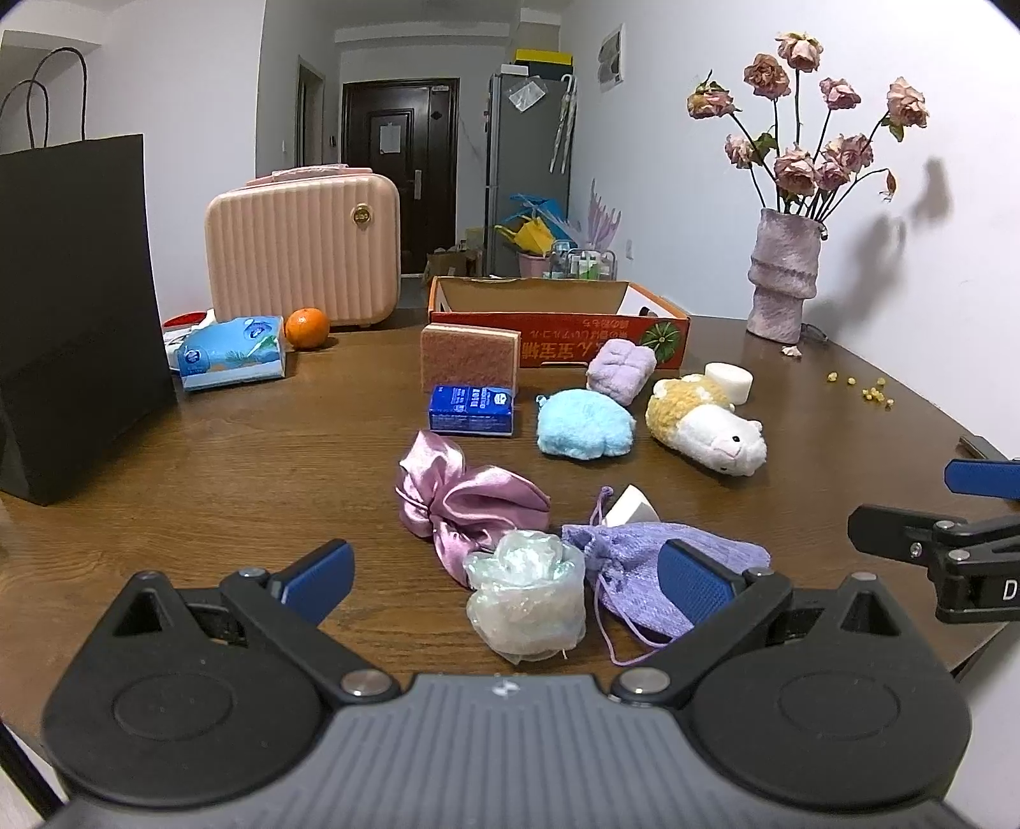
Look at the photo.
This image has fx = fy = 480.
**Keeping the pink satin scrunchie where it is, which way must the tissue pack be moved to reach it, right or left?
Options: right | left**
right

**The lilac drawstring pouch is the target. Which way does the tissue pack have to move in the image to reach it, right or left?
Options: right | left**
right

**In the camera view, which way is the plush hamster from the pink case at pixel [303, 249]: left or right?
Options: left | right**
right

**Assuming the camera doesn't move, which way should the flower vase be pushed sideways so it sits in the horizontal centre of the image?
Options: right | left**
left

**If the sponge stays put, which way does the plush hamster go to reach it, right or left?
Options: right | left**
left

**right or left: where does the lilac drawstring pouch have to go to get to the blue carton at pixel [472, 410]?
Options: left | right**
left

**Seen in the photo, is the lilac towel roll positioned left or right of the flower vase?
Options: right | left**
left

